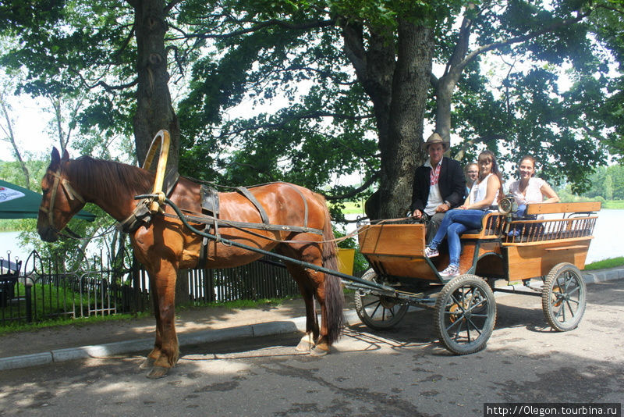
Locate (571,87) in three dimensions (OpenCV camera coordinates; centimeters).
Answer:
(722, -336, 1323)

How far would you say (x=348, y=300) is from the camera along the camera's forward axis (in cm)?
901

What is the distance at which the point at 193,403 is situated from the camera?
13.1ft

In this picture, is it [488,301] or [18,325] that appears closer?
[488,301]

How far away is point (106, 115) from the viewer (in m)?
10.9

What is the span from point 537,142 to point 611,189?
53.3m

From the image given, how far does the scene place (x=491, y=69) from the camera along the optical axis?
68.1ft

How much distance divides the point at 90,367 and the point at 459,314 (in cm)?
412

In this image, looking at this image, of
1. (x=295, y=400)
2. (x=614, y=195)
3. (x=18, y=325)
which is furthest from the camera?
(x=614, y=195)

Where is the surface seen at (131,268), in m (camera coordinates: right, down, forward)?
(-3.10, 1.02, 8.16)

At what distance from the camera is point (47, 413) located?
3.87m

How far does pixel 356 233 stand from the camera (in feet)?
19.8

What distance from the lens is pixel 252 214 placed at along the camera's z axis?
5.40 metres

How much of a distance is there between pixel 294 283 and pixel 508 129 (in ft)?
23.9

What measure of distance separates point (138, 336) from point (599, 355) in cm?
554

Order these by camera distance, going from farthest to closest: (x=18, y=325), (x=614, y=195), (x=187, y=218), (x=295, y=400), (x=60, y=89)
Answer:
(x=614, y=195) → (x=60, y=89) → (x=18, y=325) → (x=187, y=218) → (x=295, y=400)

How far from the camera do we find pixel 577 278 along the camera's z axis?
248 inches

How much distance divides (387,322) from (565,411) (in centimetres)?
307

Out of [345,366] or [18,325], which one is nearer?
[345,366]

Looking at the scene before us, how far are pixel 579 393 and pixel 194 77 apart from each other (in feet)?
37.4

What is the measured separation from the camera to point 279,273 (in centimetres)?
948

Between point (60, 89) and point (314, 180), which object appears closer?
point (60, 89)

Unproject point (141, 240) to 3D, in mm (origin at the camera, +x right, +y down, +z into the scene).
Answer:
(-1717, 318, 4789)
